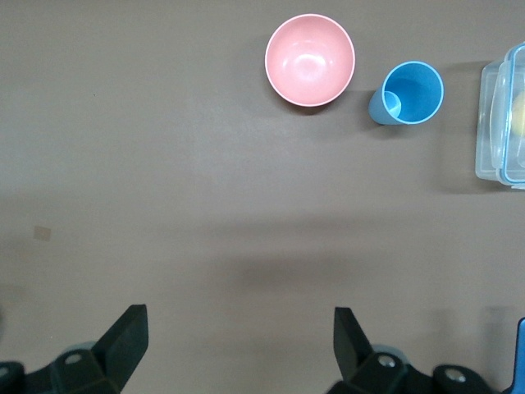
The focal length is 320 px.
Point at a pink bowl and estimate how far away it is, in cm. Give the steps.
Location: (310, 55)
Endpoints: (277, 92), (342, 28)
Size in the image = √((342 - 277)² + (92 - 28)²) = 91 px
Physical size ≈ 13.3 cm
Depth = focal length × physical size / size in the image = 320 × 13.3 / 91 = 46.8 cm
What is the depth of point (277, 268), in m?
0.559
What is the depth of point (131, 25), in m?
0.528
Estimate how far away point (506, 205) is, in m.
0.541
